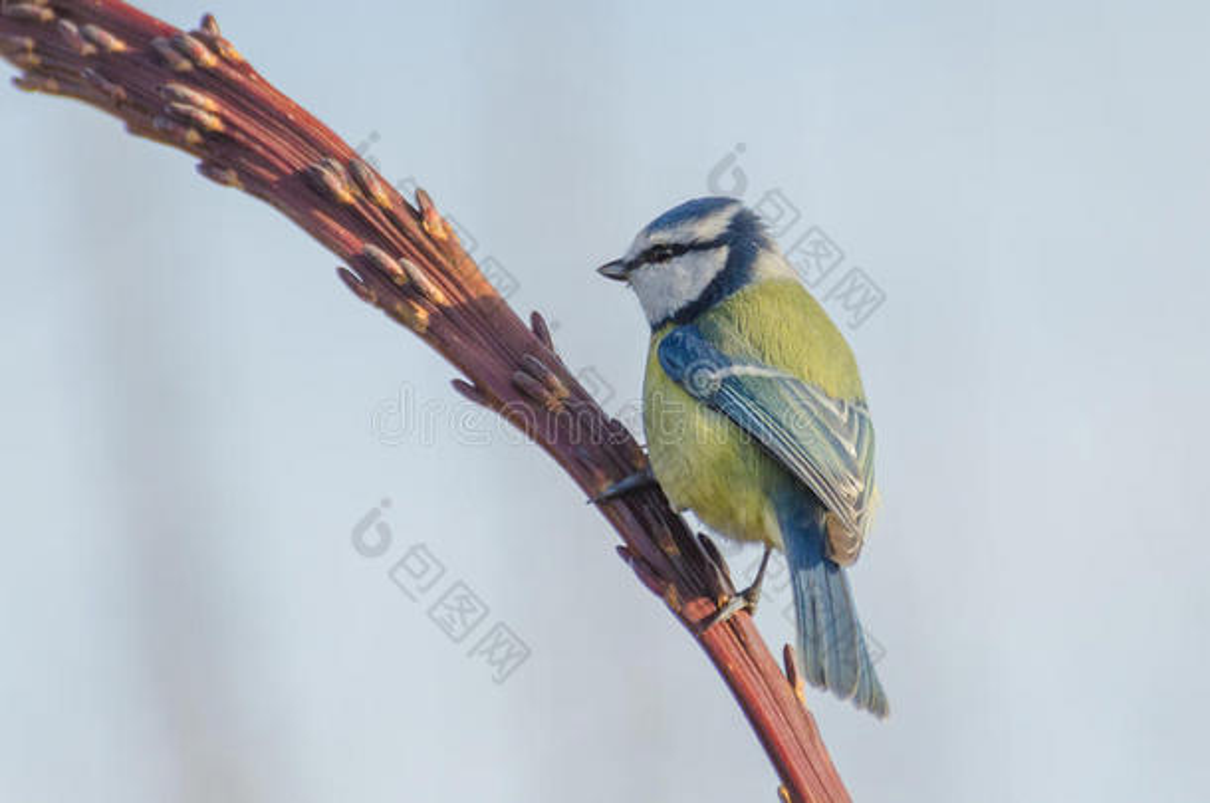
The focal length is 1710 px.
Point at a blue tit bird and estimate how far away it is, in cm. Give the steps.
Location: (758, 421)
Opposite edges: (679, 207), (877, 714)
Span in the image = √((877 − 679)² + (714 − 207)²) = 544 px
Physical span ≈ 10.5 cm
Depth = focal length × physical span ÷ span in the image = 1710 × 10.5 ÷ 544 = 33.0 cm
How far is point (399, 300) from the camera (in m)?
0.23
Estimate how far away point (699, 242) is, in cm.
36.0
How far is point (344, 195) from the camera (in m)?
0.23
